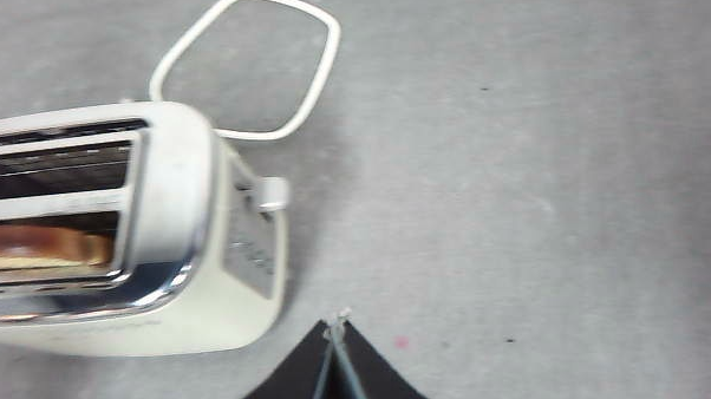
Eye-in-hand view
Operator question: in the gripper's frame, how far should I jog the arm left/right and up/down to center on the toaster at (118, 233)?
left 14.2 centimeters, then down 5.4 centimeters
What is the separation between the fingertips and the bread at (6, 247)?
26.0 centimeters
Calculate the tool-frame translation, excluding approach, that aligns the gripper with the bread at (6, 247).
left 19.3 centimeters, then down 4.9 centimeters
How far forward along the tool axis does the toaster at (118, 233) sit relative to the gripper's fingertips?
20.2 centimeters
